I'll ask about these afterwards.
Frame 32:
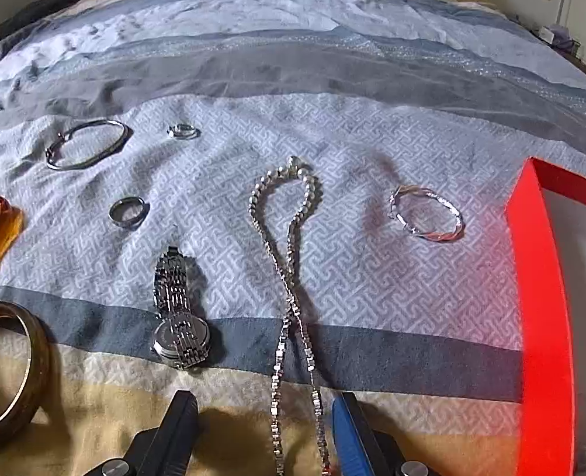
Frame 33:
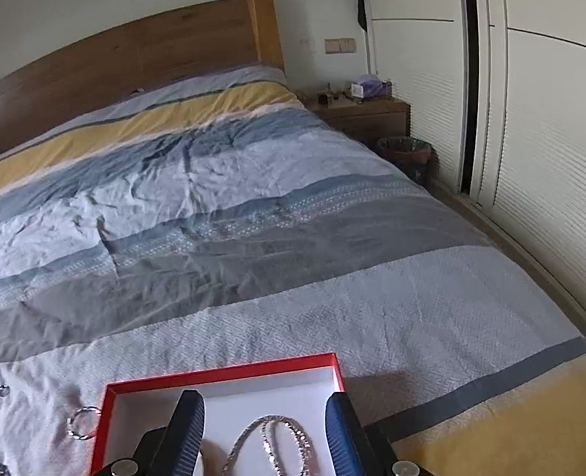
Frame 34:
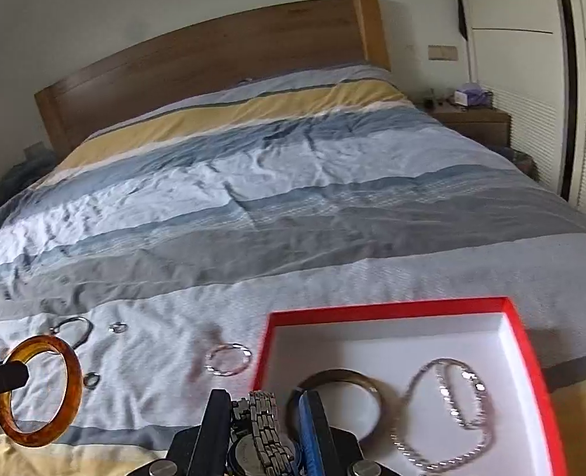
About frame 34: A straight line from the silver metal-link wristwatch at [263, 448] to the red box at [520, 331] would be 22.6 cm long.
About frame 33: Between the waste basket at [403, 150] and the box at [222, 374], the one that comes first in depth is the box.
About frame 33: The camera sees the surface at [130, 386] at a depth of 27.2 cm.
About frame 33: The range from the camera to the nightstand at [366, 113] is 155.4 cm.
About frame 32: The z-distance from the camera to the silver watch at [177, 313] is 13.8 cm.
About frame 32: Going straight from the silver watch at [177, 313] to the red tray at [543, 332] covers 14.5 cm.
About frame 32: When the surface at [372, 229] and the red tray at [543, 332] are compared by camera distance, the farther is the surface at [372, 229].
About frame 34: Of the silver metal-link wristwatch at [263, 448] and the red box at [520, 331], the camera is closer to the silver metal-link wristwatch.
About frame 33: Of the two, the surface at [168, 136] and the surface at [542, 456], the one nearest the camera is the surface at [542, 456].
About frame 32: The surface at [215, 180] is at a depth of 19.1 cm.
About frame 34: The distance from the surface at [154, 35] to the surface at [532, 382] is 195.9 cm.
